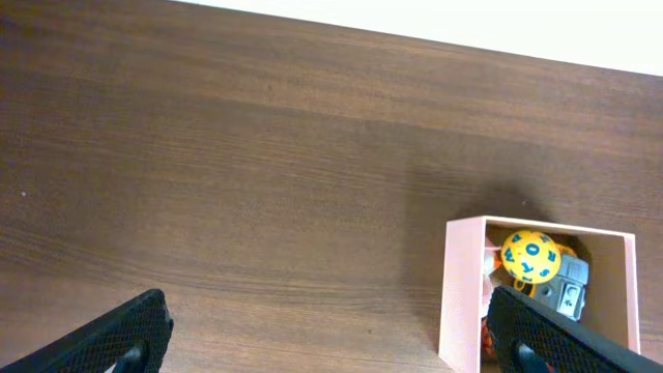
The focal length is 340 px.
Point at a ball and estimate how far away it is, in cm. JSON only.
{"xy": [530, 252], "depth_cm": 39.8}
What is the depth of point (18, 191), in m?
0.453
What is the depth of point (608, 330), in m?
0.409
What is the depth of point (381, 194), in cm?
48.9
